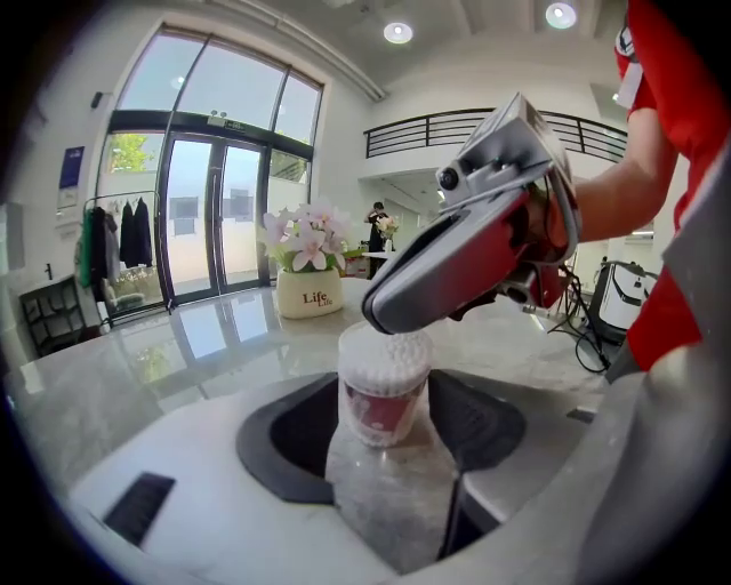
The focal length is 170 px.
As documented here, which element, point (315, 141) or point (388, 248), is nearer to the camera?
point (388, 248)

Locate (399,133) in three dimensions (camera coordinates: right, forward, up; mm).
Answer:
(674, 3077, 3580)

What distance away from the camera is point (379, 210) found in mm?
3672

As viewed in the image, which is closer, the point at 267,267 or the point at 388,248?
the point at 388,248

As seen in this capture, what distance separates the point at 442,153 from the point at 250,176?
3.50 meters

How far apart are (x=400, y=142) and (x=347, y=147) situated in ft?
3.91

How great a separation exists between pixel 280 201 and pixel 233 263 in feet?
4.61

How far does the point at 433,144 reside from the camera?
9.149ft

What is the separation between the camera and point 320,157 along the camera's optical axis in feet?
9.42

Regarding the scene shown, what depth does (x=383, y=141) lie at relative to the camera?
3341 mm

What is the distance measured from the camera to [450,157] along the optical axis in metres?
2.60

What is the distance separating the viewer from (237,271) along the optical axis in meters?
2.53

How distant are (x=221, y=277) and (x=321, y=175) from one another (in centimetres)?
266.5

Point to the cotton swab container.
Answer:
(386,400)

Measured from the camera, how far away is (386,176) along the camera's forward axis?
3.62 meters

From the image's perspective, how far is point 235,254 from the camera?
245.2 cm

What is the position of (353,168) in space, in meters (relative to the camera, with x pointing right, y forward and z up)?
(-0.374, 3.582, 2.901)
